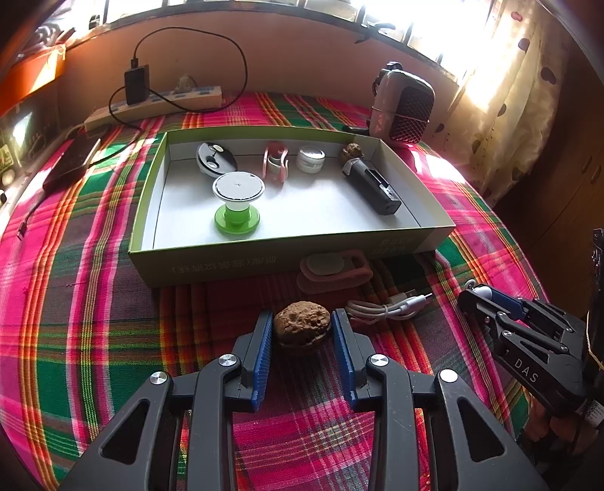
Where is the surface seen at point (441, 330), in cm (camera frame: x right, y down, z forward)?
(10.5, 5.6, 14.7)

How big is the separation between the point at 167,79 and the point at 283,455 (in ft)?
1.879

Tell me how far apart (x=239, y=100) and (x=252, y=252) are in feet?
1.234

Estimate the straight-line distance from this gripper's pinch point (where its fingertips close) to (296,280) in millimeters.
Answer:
25

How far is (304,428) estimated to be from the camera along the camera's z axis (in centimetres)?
9.5

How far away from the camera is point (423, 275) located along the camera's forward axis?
0.175m

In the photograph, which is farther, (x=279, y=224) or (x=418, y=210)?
(x=418, y=210)

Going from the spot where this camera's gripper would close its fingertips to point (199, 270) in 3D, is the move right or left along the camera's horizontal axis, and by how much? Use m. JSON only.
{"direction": "left", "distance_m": 0.056}

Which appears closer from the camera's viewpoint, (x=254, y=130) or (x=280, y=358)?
(x=280, y=358)

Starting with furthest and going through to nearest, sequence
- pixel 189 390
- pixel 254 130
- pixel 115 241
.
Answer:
pixel 254 130
pixel 115 241
pixel 189 390

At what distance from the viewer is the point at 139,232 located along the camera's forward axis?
108 millimetres

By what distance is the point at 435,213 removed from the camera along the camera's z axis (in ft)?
0.631

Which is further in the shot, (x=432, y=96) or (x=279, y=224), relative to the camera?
(x=432, y=96)

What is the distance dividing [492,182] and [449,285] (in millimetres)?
726

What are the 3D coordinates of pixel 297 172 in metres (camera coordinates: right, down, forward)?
(-0.005, -0.083, 0.219)

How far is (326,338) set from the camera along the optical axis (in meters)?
0.111

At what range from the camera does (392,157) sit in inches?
9.25

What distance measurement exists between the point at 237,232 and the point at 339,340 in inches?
3.94

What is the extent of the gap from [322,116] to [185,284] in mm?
376

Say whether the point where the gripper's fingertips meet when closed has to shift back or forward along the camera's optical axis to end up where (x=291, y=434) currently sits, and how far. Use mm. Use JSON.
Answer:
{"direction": "back", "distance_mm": 38}

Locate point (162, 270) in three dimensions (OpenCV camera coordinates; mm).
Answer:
(-74, 8, 108)

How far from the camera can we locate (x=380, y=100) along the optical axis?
10.70 inches

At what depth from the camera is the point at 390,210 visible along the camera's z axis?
203 mm

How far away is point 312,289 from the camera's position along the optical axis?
0.142 metres

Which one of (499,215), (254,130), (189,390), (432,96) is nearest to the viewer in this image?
(189,390)

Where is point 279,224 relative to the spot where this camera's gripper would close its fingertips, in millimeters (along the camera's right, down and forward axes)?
(-17, -59, 42)

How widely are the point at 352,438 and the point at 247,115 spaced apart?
38.9 centimetres
